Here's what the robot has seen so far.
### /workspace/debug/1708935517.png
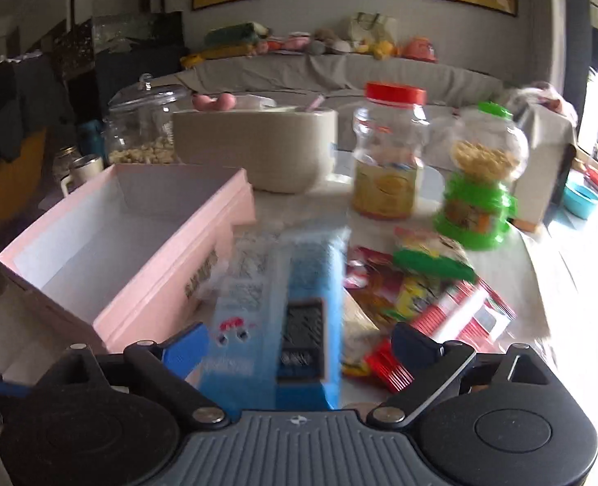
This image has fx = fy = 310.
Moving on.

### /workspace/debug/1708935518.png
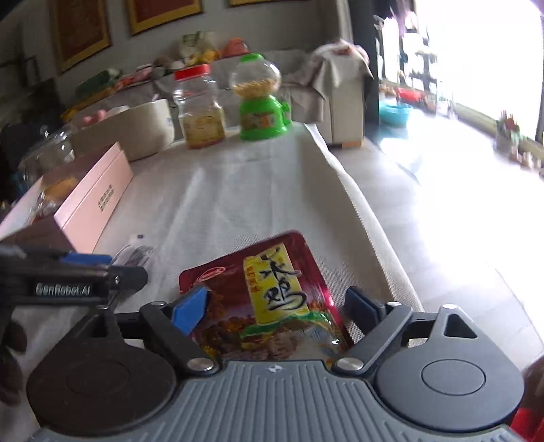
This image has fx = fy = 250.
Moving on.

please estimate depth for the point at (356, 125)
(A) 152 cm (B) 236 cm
(A) 152 cm
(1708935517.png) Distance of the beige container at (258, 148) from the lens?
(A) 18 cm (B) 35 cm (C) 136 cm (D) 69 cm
(B) 35 cm
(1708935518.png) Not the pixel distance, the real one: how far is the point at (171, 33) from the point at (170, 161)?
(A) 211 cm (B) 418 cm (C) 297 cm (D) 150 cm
(A) 211 cm
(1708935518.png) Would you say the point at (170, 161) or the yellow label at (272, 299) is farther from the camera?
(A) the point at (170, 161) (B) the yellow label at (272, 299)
(A) the point at (170, 161)
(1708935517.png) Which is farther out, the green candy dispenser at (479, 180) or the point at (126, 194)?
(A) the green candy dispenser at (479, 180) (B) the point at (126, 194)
(B) the point at (126, 194)
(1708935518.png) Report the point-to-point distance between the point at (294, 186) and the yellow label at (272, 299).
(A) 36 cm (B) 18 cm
(B) 18 cm
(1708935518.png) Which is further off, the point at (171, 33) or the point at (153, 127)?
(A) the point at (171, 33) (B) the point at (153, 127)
(A) the point at (171, 33)
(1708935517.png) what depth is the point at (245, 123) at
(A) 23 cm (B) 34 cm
(B) 34 cm
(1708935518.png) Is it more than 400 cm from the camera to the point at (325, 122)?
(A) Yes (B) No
(B) No
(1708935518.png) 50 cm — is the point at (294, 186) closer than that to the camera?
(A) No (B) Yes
(B) Yes
